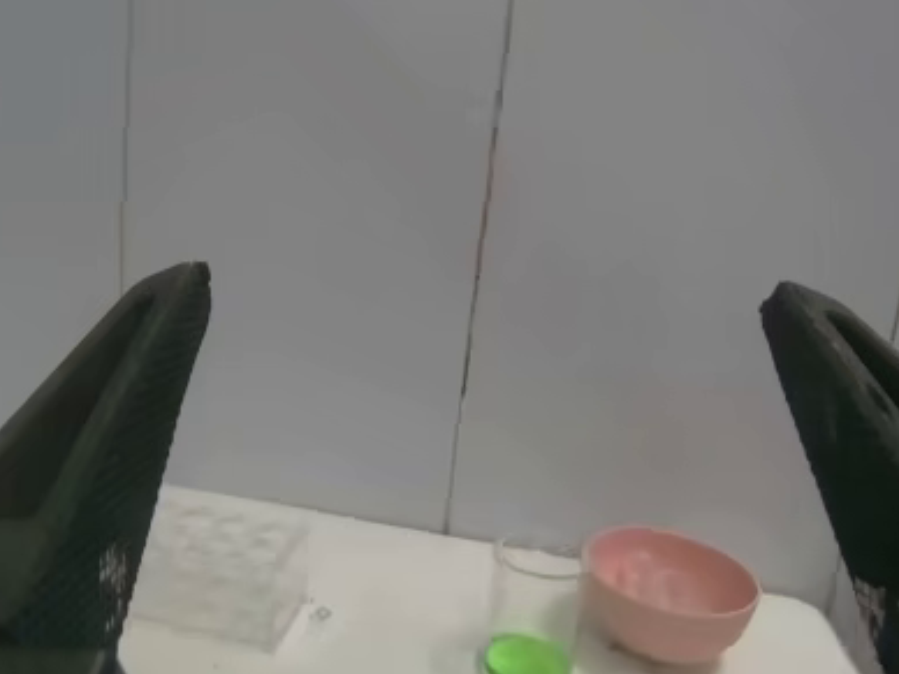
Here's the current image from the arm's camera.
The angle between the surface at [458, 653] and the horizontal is 0 degrees.
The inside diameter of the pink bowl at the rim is 5.6 inches.
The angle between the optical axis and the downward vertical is 78 degrees.
